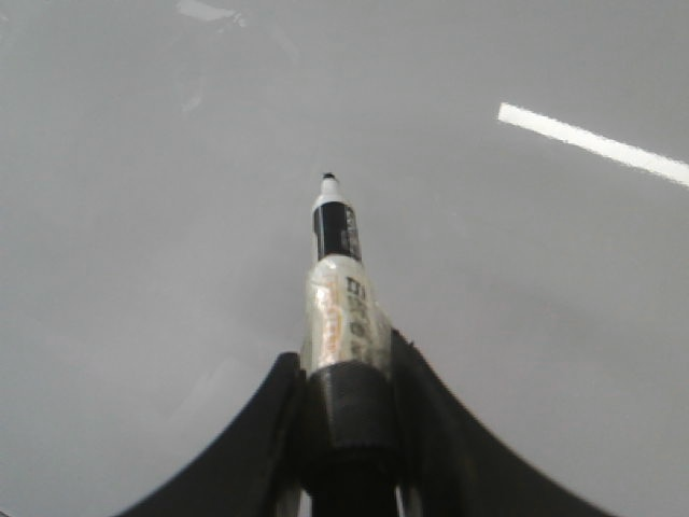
measured depth of the surface at (x=446, y=259): 24.0 cm.
farther from viewpoint the surface at (x=526, y=334) vs the surface at (x=70, y=394): The surface at (x=70, y=394).
distance between the surface at (x=549, y=460) and the surface at (x=488, y=218): 11.3 cm.
the surface at (x=602, y=266) to the surface at (x=526, y=334) straight line: 4.2 cm.
the surface at (x=488, y=218) or the surface at (x=150, y=234) in front: The surface at (x=488, y=218).
